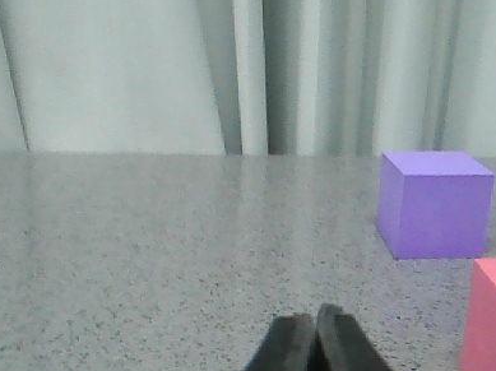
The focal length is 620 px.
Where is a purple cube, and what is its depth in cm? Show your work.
Position in the image: (434, 191)
Edges: (379, 205), (490, 205)
Span in the image = 490 - 379 = 111 px
True span ≈ 7.7 cm
Depth = focal length * true span / span in the image = 620 * 7.7 / 111 = 43.0 cm
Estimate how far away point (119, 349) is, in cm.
30.5
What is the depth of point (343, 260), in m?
0.411
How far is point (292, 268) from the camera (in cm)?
39.8
